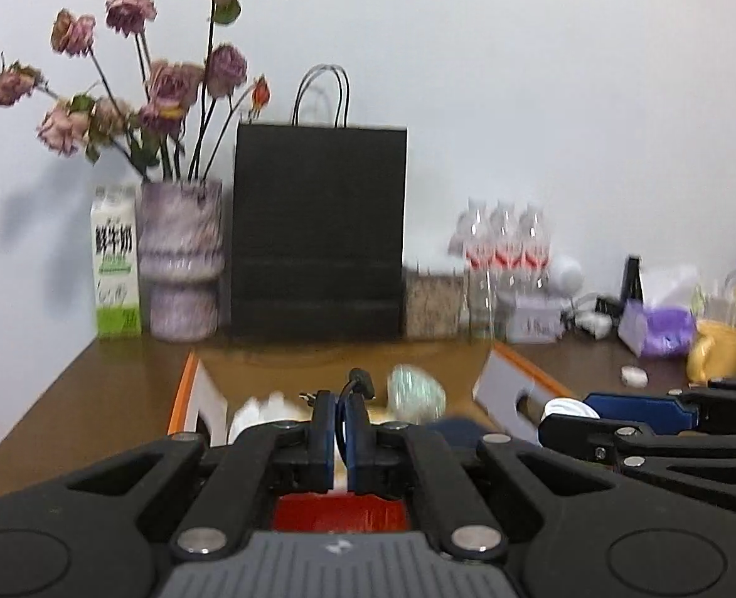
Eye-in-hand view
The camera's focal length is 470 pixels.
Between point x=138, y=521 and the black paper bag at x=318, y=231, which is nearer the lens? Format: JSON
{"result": "point x=138, y=521"}
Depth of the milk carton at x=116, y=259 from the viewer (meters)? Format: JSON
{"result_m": 0.637}
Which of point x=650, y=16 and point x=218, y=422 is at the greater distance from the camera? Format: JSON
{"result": "point x=650, y=16"}
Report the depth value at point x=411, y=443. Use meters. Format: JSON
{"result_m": 0.097}
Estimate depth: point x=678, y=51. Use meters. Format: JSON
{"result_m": 0.823}
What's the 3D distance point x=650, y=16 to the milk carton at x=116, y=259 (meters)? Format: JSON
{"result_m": 1.211}
